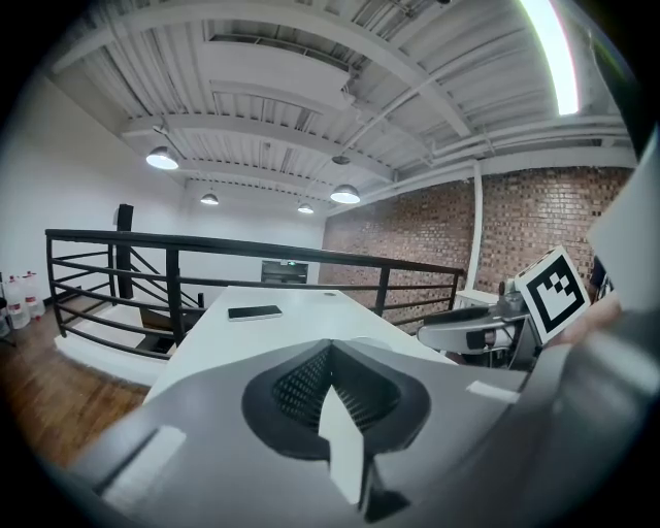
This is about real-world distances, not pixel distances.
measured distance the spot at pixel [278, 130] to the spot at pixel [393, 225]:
2.80 meters.
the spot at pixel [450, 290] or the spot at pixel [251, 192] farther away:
The spot at pixel [251, 192].
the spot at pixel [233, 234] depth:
4.98 meters.
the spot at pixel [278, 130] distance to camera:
2.05 meters.
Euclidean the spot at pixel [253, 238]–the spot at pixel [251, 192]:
1.72 meters.
